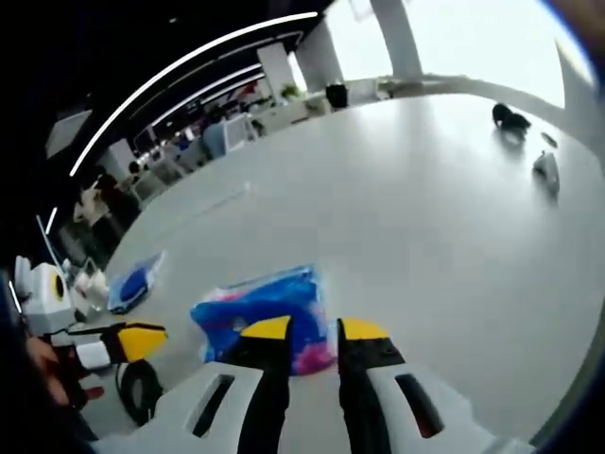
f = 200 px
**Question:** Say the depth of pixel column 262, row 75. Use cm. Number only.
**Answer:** 399.4

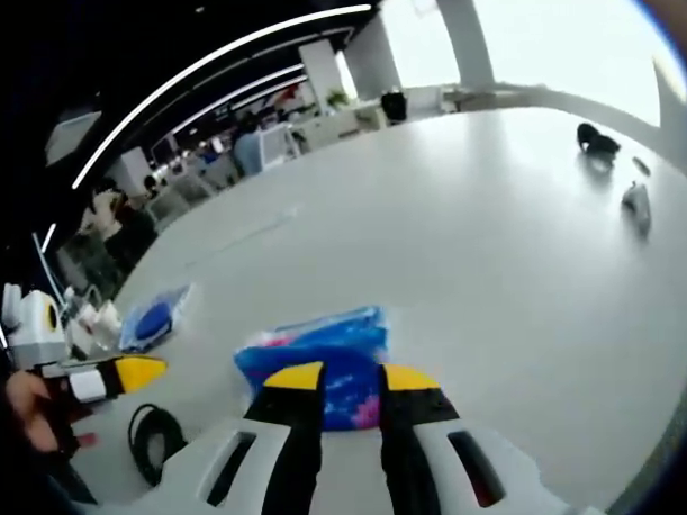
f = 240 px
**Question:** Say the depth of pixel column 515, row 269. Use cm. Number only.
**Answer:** 20.4

